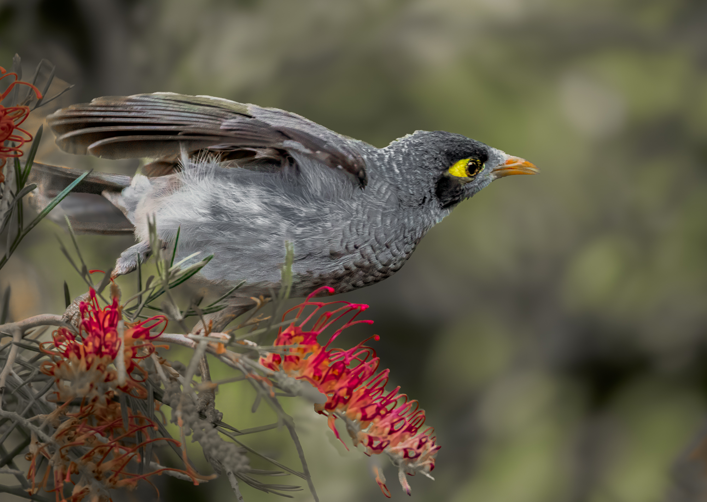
the noisy miner at [262, 188] camera distance ... 40.4 cm
depth margin the spot at pixel [425, 191] over the pink flower at [356, 391] ... 13.7 cm
the spot at pixel [290, 225] distance from lens ... 39.6 cm
camera range to the spot at pixel [205, 154] ... 39.6 cm
the spot at pixel [337, 209] depth estimate ... 40.3 cm
